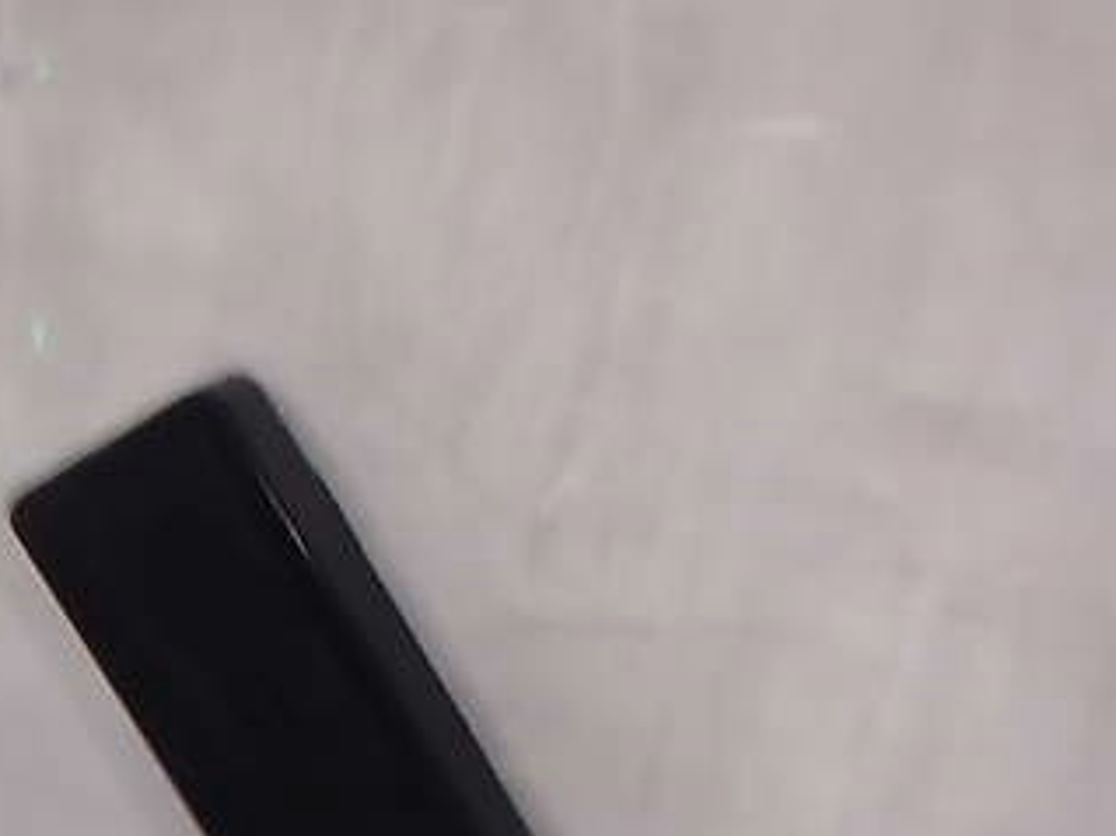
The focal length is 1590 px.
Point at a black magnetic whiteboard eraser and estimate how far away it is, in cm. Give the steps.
Position in the image: (285, 704)
Endpoints: (176, 788), (413, 640)
Apparent size = sqrt((413 - 176)^2 + (788 - 640)^2) = 279 px
Real size: about 5.3 cm
Depth = focal length * real size / apparent size = 1590 * 5.3 / 279 = 30.2 cm
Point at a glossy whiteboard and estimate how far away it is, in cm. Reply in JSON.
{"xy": [1016, 397], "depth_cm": 28.0}
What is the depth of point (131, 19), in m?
0.300
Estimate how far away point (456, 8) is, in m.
0.287
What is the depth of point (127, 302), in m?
0.312
